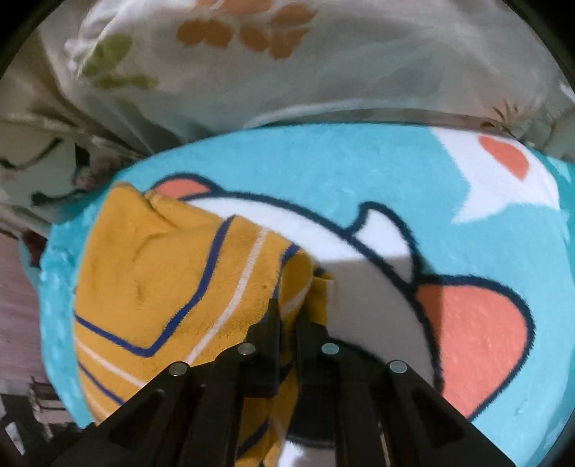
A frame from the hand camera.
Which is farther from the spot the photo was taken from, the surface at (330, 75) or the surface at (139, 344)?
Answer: The surface at (330, 75), I'd say.
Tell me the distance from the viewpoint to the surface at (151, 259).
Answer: 5.2 inches, roughly.
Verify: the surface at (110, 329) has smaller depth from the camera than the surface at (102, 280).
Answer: yep
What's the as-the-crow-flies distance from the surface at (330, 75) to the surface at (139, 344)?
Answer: Around 9.2 inches.
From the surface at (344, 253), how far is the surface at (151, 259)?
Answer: Just about 5.1 inches.
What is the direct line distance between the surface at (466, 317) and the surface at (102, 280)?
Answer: Estimated: 10.9 inches.
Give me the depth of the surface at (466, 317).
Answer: It's 4.0 inches away.
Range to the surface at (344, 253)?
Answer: Its depth is about 5.4 inches.
